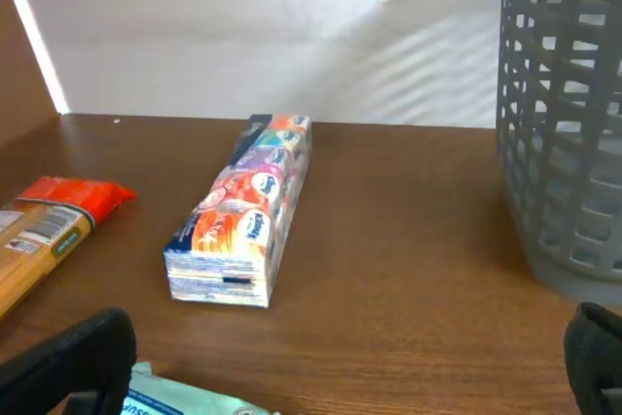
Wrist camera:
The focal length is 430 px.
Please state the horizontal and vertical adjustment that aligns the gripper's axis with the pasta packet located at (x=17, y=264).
26.7 cm to the left and 13.2 cm down

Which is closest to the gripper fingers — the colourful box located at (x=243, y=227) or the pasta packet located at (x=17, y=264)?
colourful box

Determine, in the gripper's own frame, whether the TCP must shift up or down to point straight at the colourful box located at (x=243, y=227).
down

